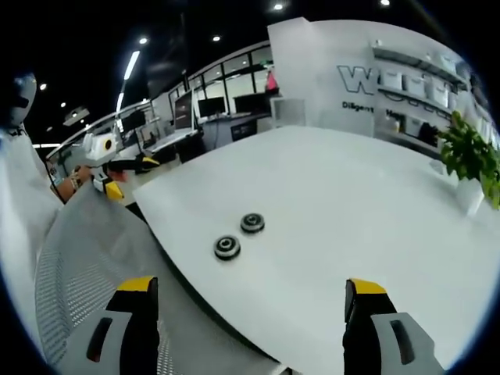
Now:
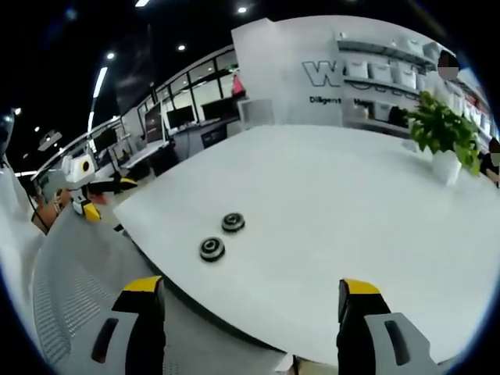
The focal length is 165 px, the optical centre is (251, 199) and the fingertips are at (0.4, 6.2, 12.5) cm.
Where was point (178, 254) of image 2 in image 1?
[192, 247]
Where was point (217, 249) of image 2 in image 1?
[232, 248]
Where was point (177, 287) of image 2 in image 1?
[184, 278]
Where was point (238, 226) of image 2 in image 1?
[257, 228]
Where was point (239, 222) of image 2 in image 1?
[259, 223]
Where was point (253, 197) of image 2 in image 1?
[276, 199]
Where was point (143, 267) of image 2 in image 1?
[156, 253]
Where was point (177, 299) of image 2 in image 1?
[182, 288]
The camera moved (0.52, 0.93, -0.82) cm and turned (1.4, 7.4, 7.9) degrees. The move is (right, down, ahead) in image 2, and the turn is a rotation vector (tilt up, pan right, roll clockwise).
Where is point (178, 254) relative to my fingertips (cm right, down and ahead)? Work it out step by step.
Match in image 1: (192, 247)
Lens distortion: too large to triangulate
Depth by eye ~ 27.1 cm
Right of the camera ~ -13.5 cm
Down from the camera ~ 10.1 cm
From the fingertips = (right, down, depth) - fingertips = (-13.5, 10.1, 27.1) - (0.4, 6.2, 12.5) = (-13.9, 3.9, 14.6) cm
Would closing now pinch that exact spot? no
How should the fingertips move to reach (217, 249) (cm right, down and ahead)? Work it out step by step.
Match in image 1: (232, 248)
Lens distortion: small
Corrected for the turn = (232, 248) rotated by (-1.4, -7.4, -7.9) degrees = (217, 257)
Disparity in y = 257 - 249 = 8 px, too small to triangulate
Depth by eye ~ 24.7 cm
Right of the camera ~ -5.4 cm
Down from the camera ~ 7.9 cm
From the fingertips = (right, down, depth) - fingertips = (-5.4, 7.9, 24.7) - (0.4, 6.2, 12.5) = (-5.8, 1.7, 12.2) cm
Would closing now pinch that exact spot? no
